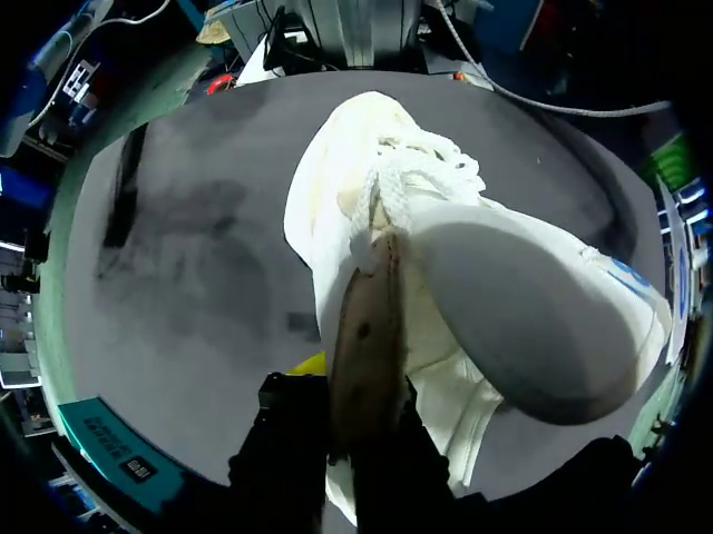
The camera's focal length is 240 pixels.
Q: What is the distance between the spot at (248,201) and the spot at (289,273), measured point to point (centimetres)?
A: 9.3
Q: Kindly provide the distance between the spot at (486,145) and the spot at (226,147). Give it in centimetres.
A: 32.3
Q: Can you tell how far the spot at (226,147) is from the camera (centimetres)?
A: 24.8
